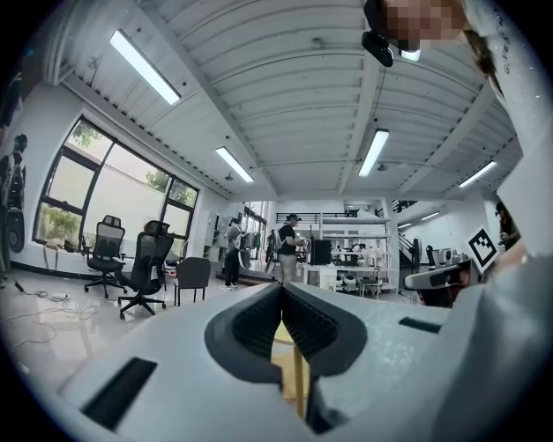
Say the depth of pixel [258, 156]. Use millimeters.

around 2626 mm

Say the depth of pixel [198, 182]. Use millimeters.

around 3405 mm

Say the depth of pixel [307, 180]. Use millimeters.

around 3413 mm

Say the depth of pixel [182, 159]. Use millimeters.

around 2668 mm

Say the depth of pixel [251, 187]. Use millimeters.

around 4081 mm

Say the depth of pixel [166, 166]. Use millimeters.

around 2467 mm

